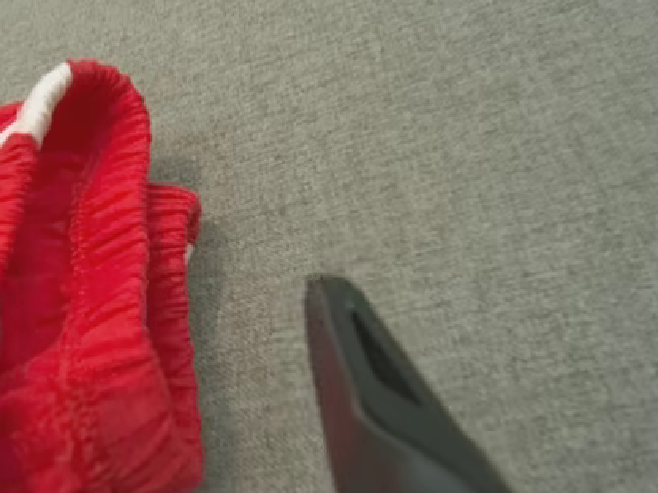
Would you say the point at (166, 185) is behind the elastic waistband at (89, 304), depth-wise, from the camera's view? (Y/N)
Y
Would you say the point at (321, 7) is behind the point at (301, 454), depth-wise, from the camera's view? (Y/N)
Y
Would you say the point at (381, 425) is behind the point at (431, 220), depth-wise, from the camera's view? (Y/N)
N
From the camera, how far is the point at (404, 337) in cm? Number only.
14.3
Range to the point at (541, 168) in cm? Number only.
15.8
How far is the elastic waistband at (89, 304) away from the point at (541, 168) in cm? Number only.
8.7
